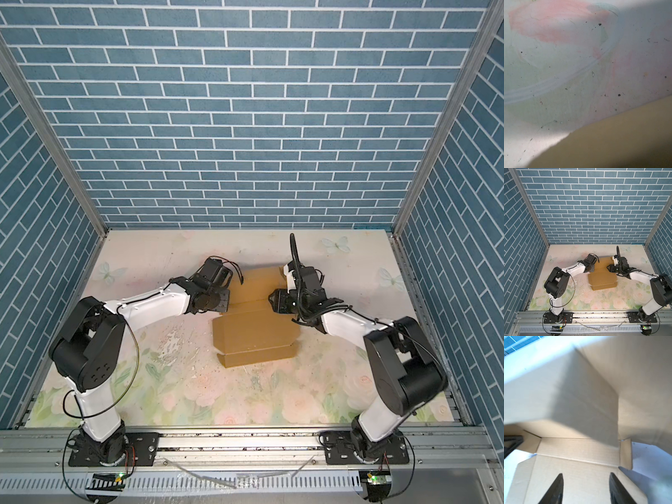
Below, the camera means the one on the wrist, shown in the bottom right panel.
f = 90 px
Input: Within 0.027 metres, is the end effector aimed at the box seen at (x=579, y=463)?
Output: No
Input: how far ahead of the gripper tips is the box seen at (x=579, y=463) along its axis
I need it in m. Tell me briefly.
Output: The approach depth from the fingertips to the box seen at (x=579, y=463) is about 0.068 metres.
